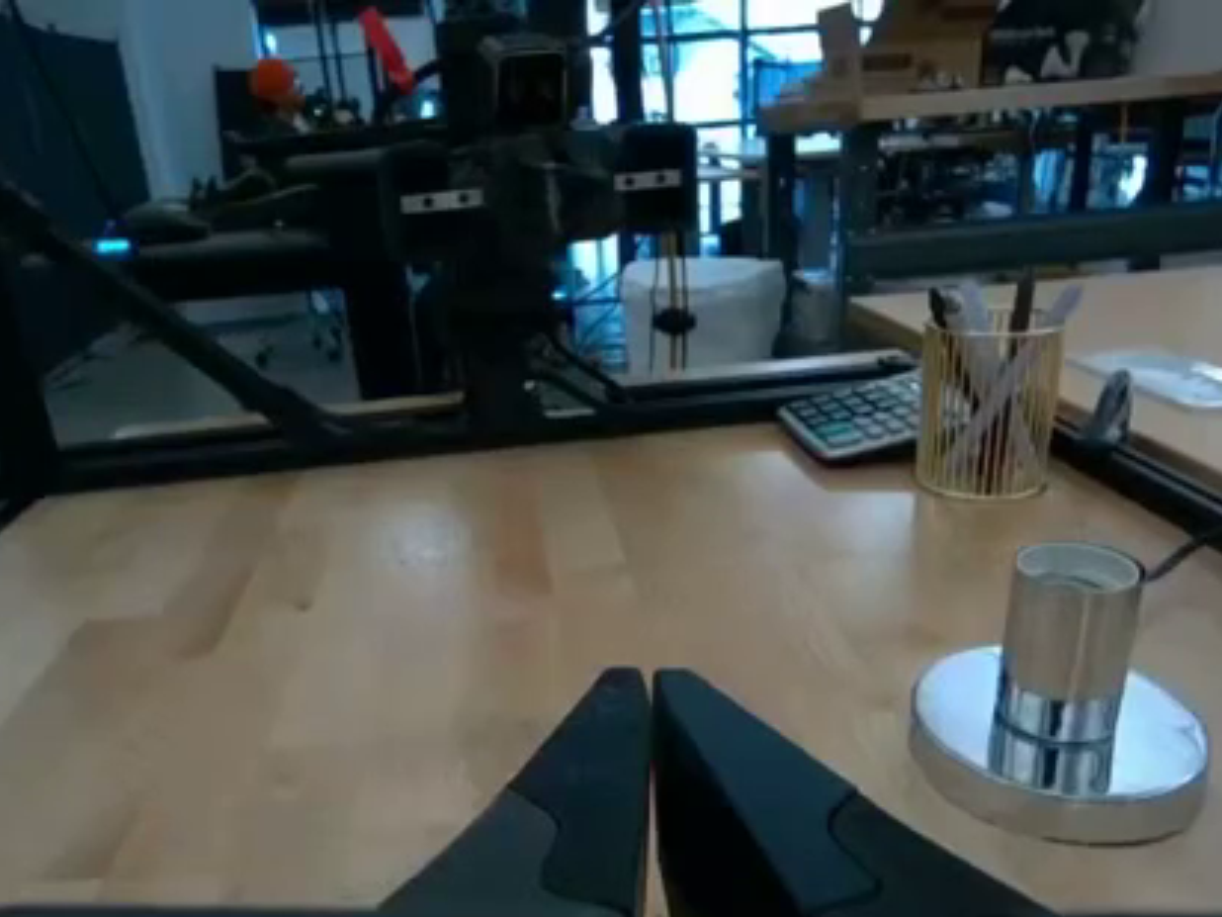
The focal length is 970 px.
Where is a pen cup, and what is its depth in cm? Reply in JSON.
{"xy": [989, 375], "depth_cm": 55.9}
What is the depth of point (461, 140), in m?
0.602
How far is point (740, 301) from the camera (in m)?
2.472
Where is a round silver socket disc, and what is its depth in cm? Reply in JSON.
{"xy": [1001, 773], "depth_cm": 33.4}
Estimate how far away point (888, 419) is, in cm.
66.7
